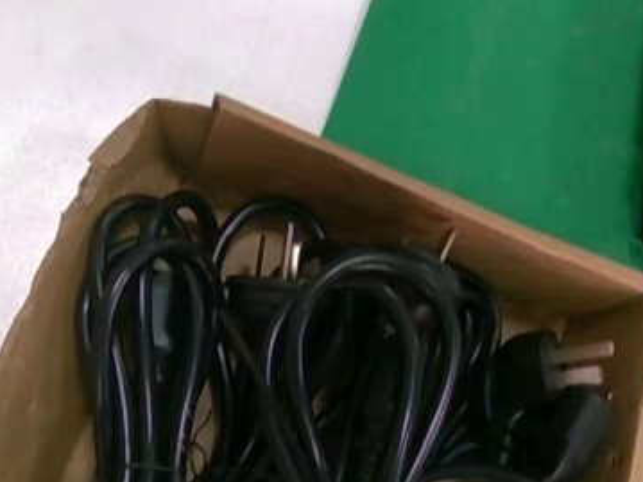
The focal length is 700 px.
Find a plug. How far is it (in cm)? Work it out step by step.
Position in the image: (531, 370)
Edges: (493, 386), (607, 340)
Span in pixels = √((607 − 493)² + (386 − 340)²) = 123 px
True span ≈ 4.7 cm
Distance from the camera = focal length × true span ÷ span in pixels = 700 × 4.7 ÷ 123 = 26.7 cm
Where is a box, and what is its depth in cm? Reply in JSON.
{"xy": [230, 151], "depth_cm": 25.4}
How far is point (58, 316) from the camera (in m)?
0.23
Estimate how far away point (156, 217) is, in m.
0.25
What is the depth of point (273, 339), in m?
0.21
